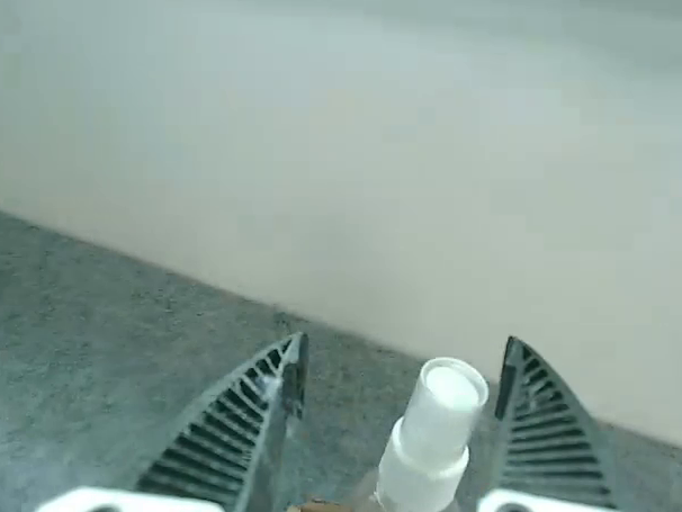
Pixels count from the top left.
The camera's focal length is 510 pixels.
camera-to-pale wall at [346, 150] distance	30 cm
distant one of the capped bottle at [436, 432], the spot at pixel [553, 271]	the spot at pixel [553, 271]
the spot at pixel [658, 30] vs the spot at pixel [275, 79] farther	the spot at pixel [275, 79]
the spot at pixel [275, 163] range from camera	32 cm
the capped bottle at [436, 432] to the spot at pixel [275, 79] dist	23 cm
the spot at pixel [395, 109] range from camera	27 cm
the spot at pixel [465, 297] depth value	31 cm
